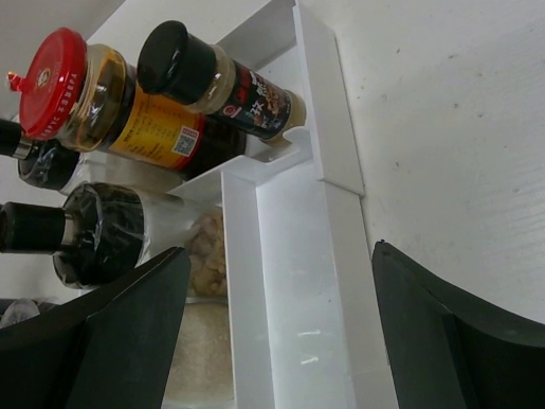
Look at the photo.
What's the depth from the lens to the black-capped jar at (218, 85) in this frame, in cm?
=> 23.2
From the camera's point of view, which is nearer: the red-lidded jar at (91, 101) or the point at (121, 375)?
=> point at (121, 375)
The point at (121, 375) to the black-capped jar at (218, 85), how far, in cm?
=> 17.3
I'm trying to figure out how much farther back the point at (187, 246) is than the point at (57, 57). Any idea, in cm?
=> 4.0
